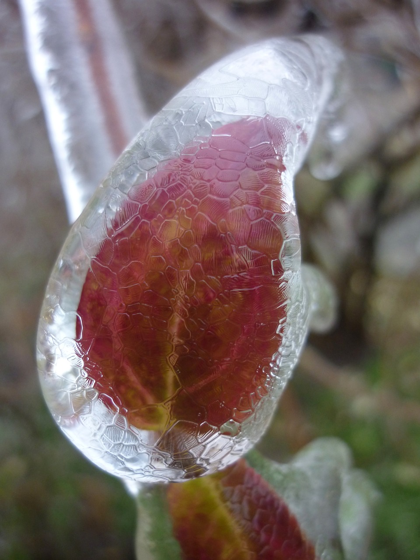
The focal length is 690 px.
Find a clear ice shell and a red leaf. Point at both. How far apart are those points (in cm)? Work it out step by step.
Clear ice shell: at (252, 251), depth ≈ 7.2 cm
Red leaf: at (193, 284), depth ≈ 7.1 cm
Difference in the image plane ≈ 0.7 cm
Depth difference = 7.2 - 7.1 = 0.1 cm
Total distance = √(difference in the image plane² + depth difference²) = √(0.7² + 0.1²) = 0.7 cm
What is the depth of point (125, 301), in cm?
7.2
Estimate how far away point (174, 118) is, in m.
0.078
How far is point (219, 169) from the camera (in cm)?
7.3
